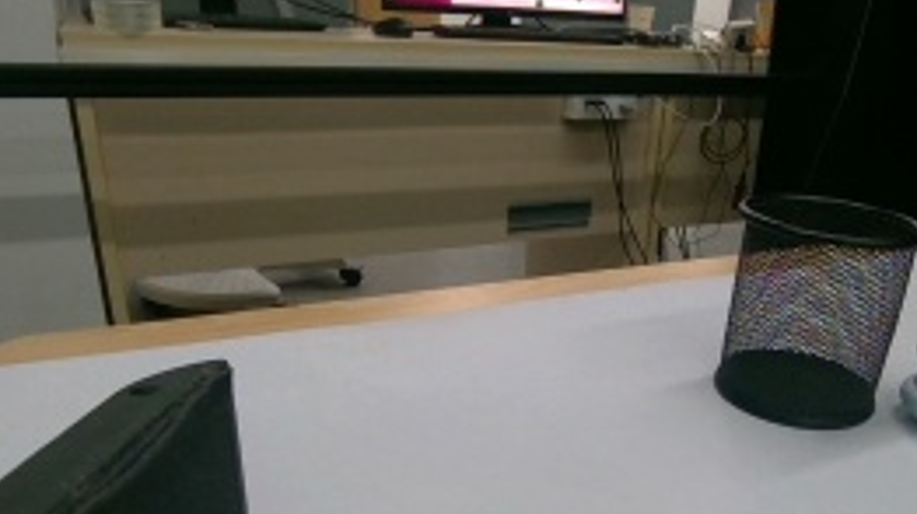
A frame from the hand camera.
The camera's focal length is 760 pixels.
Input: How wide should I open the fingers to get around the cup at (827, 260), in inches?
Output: 3.0 in
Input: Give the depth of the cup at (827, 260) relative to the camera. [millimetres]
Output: 342 mm
